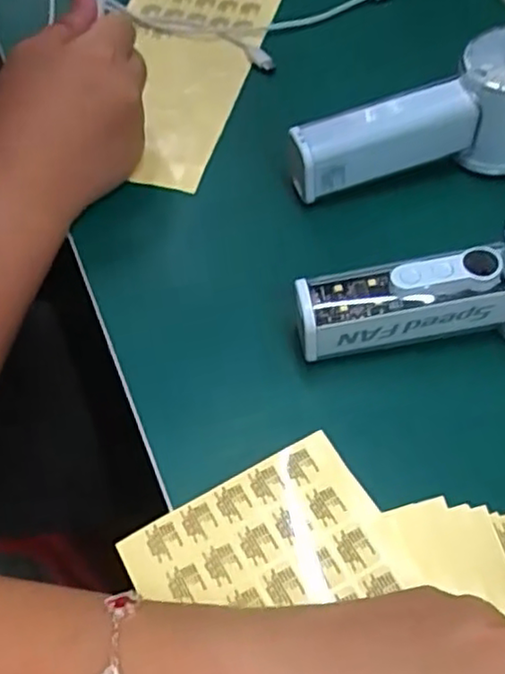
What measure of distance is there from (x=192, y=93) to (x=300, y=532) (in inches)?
11.92

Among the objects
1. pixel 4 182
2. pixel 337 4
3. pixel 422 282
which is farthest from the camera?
pixel 337 4

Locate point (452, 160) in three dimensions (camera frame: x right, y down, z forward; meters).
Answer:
(0.118, -0.102, 0.408)

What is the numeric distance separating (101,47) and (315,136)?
0.119m

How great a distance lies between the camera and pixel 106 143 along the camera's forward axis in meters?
0.366

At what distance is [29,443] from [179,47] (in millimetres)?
310

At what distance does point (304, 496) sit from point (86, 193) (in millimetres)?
200

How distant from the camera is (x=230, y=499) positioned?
11.39 inches

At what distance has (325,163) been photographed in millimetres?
374

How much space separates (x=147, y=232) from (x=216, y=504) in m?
0.173

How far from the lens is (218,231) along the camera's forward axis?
0.409 metres

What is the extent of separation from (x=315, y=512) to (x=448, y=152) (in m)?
0.227

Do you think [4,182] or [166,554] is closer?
[166,554]

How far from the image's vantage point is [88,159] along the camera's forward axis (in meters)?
0.359

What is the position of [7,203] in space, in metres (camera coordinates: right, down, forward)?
(-0.124, -0.067, 0.351)

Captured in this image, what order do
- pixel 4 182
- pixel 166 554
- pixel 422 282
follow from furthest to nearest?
pixel 4 182
pixel 422 282
pixel 166 554

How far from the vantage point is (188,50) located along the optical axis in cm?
48.5

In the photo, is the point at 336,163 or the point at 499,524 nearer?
the point at 499,524

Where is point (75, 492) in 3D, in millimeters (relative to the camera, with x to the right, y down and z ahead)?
(-145, 127, 540)

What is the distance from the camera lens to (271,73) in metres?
0.473

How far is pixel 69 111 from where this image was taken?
0.345 meters

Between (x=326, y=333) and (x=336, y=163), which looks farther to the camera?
(x=336, y=163)

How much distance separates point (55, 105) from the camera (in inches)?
13.51
